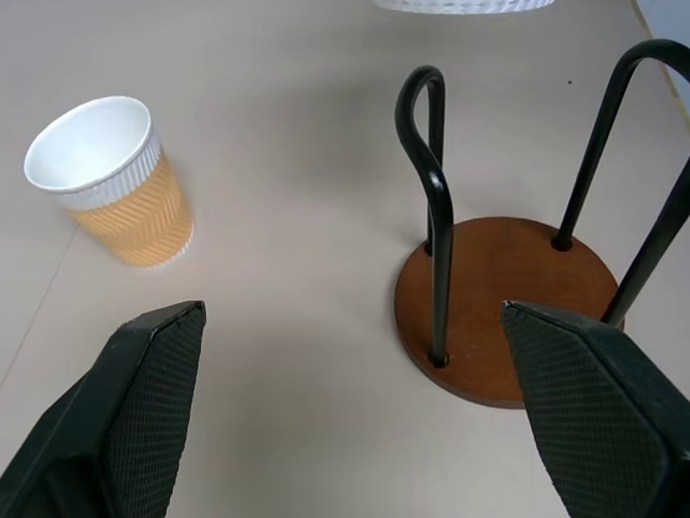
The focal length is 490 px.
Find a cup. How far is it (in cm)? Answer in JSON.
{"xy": [99, 159], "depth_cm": 30.2}
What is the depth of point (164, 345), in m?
0.080
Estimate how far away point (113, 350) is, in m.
0.074
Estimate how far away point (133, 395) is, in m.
0.068
